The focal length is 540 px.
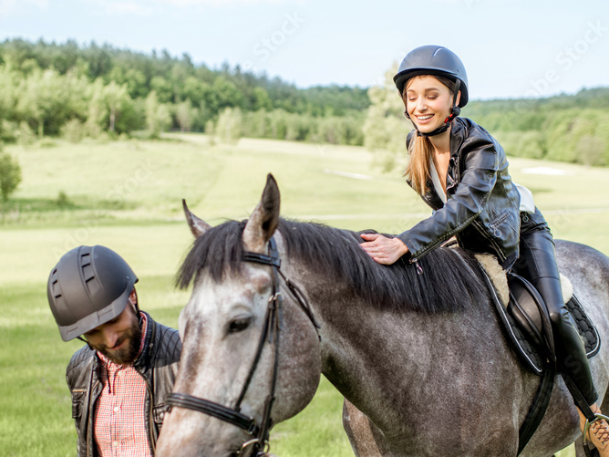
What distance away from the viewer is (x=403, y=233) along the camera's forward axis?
2358 millimetres

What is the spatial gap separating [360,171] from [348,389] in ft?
203

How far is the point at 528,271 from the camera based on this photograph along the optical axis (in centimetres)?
317

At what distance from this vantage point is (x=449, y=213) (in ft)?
7.89

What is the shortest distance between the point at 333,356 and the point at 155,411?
899 millimetres

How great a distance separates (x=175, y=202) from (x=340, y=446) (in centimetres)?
3732

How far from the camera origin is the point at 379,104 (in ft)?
192

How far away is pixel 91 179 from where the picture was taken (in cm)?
5117

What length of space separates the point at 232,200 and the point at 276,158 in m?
28.0

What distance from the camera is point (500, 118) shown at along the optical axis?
6866 centimetres

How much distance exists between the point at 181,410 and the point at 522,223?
8.08ft

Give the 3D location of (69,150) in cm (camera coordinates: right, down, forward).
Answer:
(-2745, -903, 6365)

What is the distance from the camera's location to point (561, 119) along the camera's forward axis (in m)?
63.6

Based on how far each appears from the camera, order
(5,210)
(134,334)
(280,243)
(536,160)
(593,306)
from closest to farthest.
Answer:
(280,243), (134,334), (593,306), (5,210), (536,160)

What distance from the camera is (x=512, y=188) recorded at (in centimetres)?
290

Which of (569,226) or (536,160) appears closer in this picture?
(569,226)

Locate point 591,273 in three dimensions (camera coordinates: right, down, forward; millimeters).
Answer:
(2233, 349, 4201)

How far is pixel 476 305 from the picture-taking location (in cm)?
275

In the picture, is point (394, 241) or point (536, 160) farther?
point (536, 160)

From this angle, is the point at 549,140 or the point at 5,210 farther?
the point at 549,140

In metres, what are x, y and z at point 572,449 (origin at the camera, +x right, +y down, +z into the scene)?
(3.13, 2.58, 6.22)

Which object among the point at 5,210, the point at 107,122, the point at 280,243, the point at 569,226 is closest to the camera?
the point at 280,243

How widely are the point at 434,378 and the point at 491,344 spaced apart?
42 centimetres
